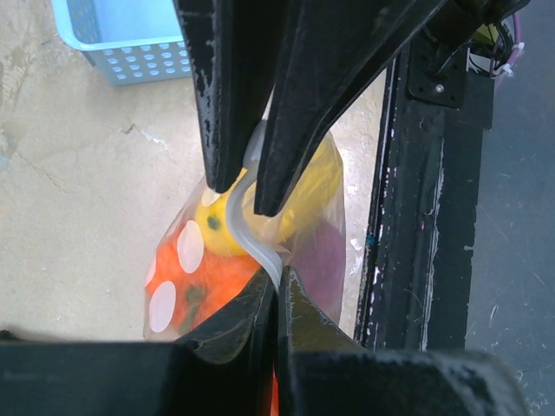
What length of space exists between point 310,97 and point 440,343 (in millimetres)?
389

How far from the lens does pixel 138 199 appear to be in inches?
14.27

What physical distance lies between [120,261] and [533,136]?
48.4cm

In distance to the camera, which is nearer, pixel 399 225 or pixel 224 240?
pixel 224 240

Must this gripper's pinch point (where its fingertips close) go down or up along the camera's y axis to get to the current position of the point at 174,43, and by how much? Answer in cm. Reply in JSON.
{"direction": "up", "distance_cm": 15.9}

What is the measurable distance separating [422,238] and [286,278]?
31.5 cm

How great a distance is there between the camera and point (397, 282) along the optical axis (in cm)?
38.6

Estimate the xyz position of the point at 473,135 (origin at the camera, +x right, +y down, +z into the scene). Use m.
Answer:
(0.228, -0.084, 0.422)

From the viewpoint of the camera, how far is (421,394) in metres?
0.03

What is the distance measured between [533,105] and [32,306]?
0.58 metres

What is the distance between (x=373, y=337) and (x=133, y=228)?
259 mm

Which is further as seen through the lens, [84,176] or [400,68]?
[400,68]

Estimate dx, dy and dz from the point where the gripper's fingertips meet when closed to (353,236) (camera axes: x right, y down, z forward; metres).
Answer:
(0.079, 0.005, 0.243)

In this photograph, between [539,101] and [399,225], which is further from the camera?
[539,101]

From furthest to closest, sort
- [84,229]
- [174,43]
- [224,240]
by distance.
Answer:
[84,229]
[174,43]
[224,240]

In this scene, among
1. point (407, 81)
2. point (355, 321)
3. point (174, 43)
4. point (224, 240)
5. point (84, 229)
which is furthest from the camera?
point (407, 81)

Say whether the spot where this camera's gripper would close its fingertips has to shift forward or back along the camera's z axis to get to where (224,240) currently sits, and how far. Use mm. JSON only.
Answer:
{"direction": "forward", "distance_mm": 38}

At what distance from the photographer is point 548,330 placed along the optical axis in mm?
403

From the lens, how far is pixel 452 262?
39.6cm

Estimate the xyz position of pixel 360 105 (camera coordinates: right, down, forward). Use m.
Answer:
(0.093, -0.115, 0.413)

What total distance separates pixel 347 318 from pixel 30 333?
0.29 m

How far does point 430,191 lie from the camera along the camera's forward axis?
40.6 centimetres

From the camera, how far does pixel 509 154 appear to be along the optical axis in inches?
16.82

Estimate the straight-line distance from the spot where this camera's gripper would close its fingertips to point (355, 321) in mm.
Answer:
259

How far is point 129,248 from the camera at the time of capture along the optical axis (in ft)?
1.17

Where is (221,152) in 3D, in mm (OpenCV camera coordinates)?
(-13, -13, 92)

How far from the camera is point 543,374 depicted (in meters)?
0.39
